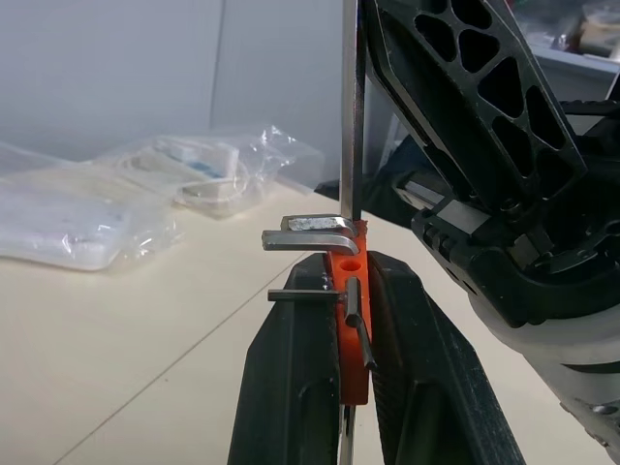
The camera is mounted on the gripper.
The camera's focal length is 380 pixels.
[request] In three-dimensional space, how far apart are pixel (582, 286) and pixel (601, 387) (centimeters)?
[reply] 4.0
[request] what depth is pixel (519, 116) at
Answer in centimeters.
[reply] 7.9
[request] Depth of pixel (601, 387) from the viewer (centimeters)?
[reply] 11.2
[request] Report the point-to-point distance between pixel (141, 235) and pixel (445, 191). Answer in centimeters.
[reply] 40.9
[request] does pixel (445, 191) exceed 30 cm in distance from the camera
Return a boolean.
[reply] False
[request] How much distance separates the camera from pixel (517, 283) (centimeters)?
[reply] 10.0
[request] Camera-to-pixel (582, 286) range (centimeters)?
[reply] 9.5
